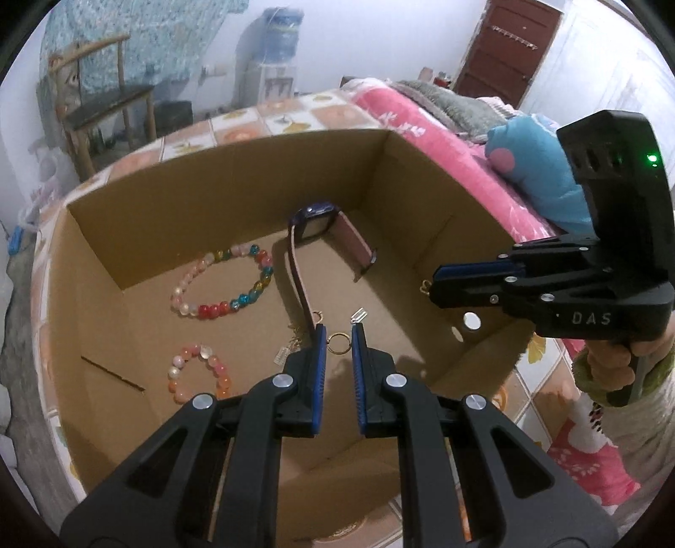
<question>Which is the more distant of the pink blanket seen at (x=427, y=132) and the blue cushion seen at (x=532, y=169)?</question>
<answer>The pink blanket, by depth.</answer>
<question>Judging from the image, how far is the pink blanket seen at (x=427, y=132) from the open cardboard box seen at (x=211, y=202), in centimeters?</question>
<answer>Best guess: 44.9 centimeters.</answer>
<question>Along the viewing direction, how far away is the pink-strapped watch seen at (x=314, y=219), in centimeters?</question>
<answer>23.8 centimeters.</answer>
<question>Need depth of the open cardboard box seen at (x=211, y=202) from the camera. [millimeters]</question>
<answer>It's roughly 186 millimeters from the lens.</answer>
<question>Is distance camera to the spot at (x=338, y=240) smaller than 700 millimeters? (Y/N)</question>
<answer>Y</answer>
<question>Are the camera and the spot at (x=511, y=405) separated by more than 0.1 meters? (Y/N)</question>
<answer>Y</answer>
